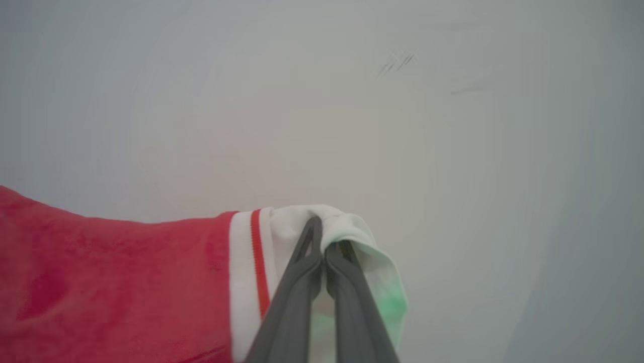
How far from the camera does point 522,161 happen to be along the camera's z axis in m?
0.256

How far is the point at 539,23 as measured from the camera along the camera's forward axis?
0.881 ft

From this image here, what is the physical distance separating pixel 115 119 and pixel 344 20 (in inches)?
11.63

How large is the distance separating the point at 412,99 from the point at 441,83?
37 millimetres

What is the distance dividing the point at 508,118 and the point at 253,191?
287mm

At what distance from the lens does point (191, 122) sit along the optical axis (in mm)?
284

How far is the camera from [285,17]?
28.1 centimetres

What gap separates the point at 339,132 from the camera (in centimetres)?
27.5

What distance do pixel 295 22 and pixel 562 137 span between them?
312 mm

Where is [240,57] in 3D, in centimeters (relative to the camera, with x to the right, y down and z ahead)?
(-9.1, -14.2, 28.1)

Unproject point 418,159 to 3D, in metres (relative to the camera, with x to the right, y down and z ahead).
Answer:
(0.106, -0.024, 0.270)

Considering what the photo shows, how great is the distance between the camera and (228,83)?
10.98 inches

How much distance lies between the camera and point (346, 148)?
0.895ft

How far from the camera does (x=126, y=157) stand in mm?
293

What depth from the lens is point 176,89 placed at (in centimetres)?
28.3

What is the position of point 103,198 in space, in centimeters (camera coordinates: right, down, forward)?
(-26.3, 1.9, 29.5)

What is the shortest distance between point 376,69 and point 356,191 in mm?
140

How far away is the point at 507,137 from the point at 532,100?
0.161ft
